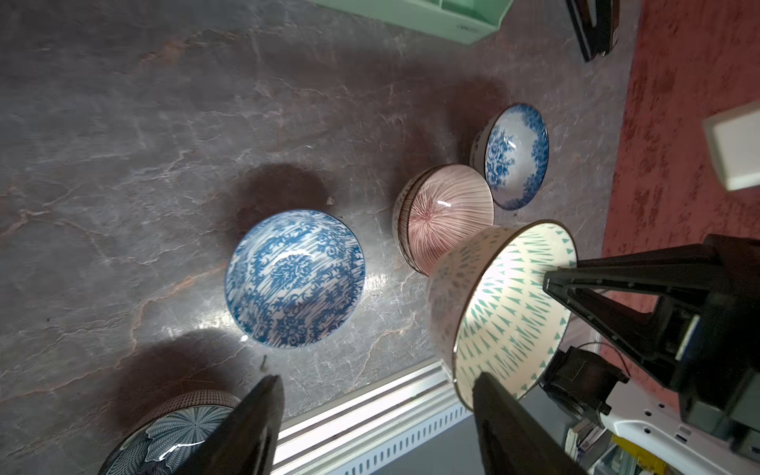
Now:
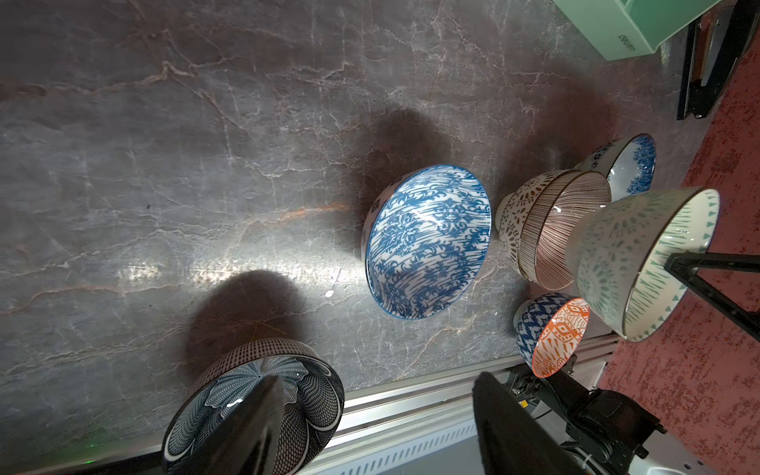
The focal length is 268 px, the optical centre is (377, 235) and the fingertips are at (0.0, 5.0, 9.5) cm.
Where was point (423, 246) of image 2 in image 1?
[320, 273]
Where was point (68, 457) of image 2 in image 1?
out of view
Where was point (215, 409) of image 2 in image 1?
[159, 462]
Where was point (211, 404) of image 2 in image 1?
[153, 458]
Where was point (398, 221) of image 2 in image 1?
[287, 260]
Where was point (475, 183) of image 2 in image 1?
[322, 215]
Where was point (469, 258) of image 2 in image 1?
[354, 275]
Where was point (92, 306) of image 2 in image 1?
[28, 407]
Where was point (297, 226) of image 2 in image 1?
[189, 293]
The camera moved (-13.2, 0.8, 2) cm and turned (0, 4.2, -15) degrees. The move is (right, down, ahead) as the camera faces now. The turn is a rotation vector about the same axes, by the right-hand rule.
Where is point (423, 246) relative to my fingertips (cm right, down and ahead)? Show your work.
Match in image 1: (320, 273)
Lens distortion: small
Corrected for the turn = (320, 273) rotated by (0, -4.2, 15) degrees = (291, 255)
Shift in x = 291 - 423 = -132 px
Pixels from centre = 291 - 377 = -86 px
Depth = (focal length * move right - pixels from centre * move ahead) / shift = (268 * (-13.2) - (-86) * 2) / (-132) = (-3537.6 - (-172)) / (-132) = -3365.6 / (-132) = 25.5 cm
Right of the camera = (x - centre x) * depth / focal length = (423 - 377) * 25.5 / 268 = 4.4 cm
Down from the camera = (y - centre y) * depth / focal length = (246 - 235) * 25.5 / 268 = 1.0 cm
From the fingertips = (right, down, depth) - fingertips = (4.4, 1.0, 25.5) - (0.0, 5.0, 9.5) = (4.4, -4.0, 16.0) cm
Would closing now pinch that exact spot? no
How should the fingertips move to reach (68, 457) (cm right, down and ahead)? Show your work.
Match in image 1: out of view, so can't triangulate
Depth by eye ≈ 18.5 cm
Right of the camera ≈ -21.5 cm
Down from the camera ≈ 14.4 cm
From the fingertips = (right, down, depth) - fingertips = (-21.5, 14.4, 18.5) - (0.0, 5.0, 9.5) = (-21.5, 9.4, 9.0) cm
Would closing now pinch that exact spot? no
